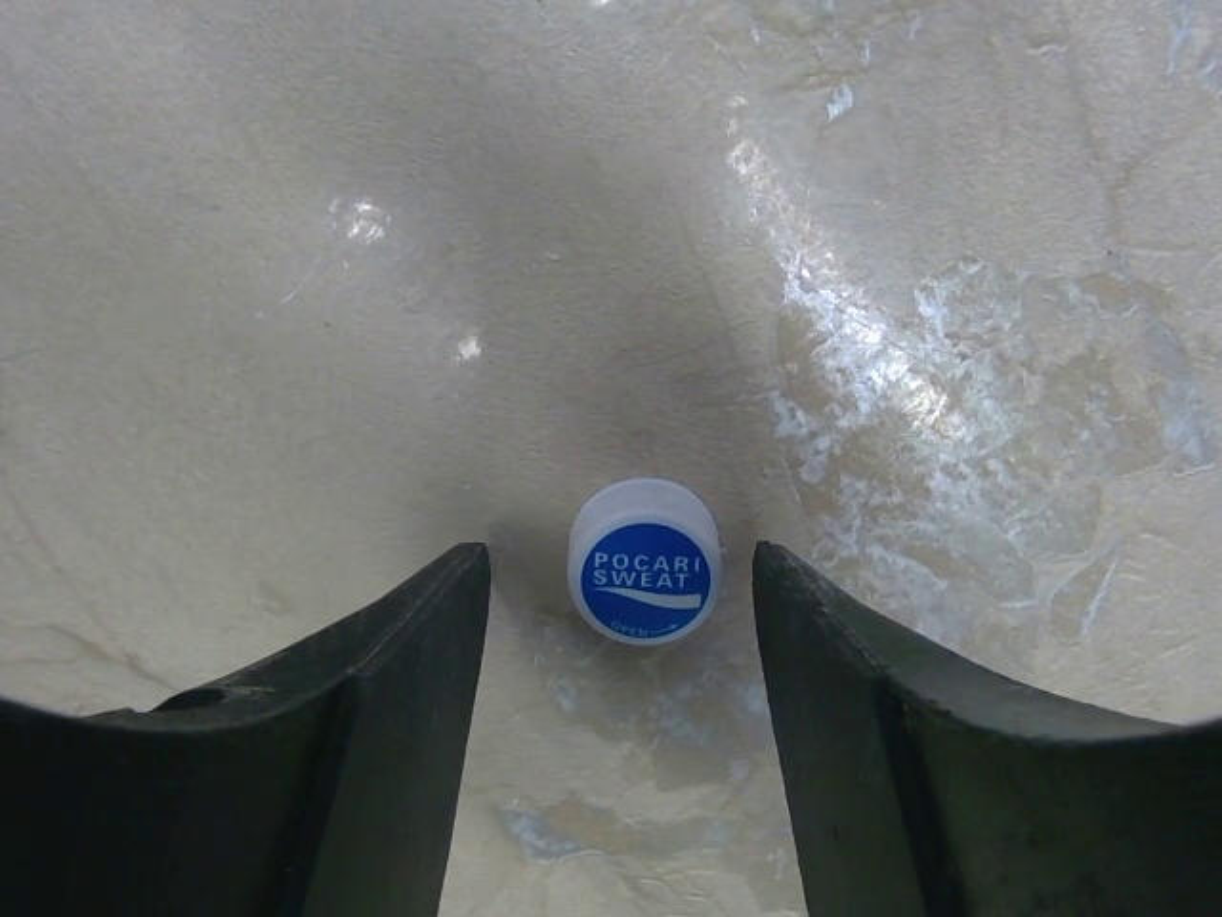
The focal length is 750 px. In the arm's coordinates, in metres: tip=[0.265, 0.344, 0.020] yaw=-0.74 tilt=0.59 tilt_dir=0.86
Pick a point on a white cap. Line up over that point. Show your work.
White cap: pixel (642, 539)
Going straight down, the gripper lands at: (619, 560)
Error right in the picture ≈ 0.005 m
Error up in the picture ≈ 0.008 m
Picture right, in the arm's axes = (cos(yaw), sin(yaw)) = (cos(-0.74), sin(-0.74)) = (0.738, -0.674)
Picture up, in the arm's axes = (-sin(yaw), cos(yaw)) = (0.674, 0.738)
Move = error right × picture right + error up × picture up = 0.005 × (0.738, -0.674) + 0.008 × (0.674, 0.738) = (0.009, 0.003) m
Target = tip + move = (0.265, 0.344) + (0.009, 0.003) = (0.274, 0.347) m
Length of the move = √(0.009² + 0.003²) = 0.009 m
Lined up before moving (within 0.02 m)? 0.009 < 0.02, so yes
